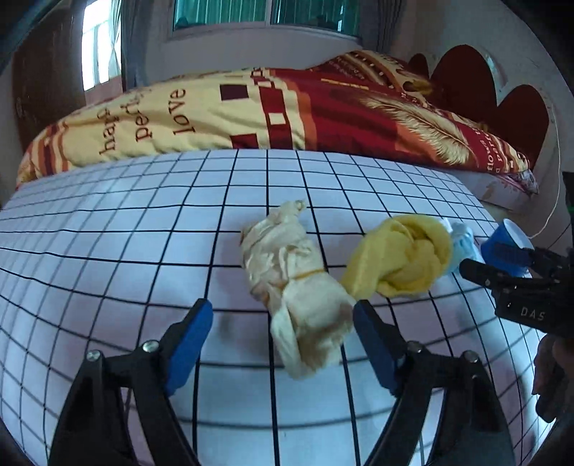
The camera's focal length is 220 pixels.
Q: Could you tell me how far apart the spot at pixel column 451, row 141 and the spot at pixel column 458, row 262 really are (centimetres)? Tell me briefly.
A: I'd say 38.0 centimetres.
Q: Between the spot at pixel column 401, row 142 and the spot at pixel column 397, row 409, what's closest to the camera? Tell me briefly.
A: The spot at pixel column 397, row 409 sits closer.
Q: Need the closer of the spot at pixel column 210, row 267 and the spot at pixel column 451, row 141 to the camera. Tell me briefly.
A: It's the spot at pixel column 210, row 267.
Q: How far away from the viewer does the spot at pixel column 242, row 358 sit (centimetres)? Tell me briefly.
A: About 11.9 centimetres from the camera.
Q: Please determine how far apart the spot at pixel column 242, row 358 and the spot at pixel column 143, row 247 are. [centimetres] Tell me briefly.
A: Looks like 13.3 centimetres.
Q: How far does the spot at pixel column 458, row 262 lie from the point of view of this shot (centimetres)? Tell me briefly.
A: Roughly 16.1 centimetres from the viewpoint.
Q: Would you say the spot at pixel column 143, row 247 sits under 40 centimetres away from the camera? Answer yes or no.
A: yes
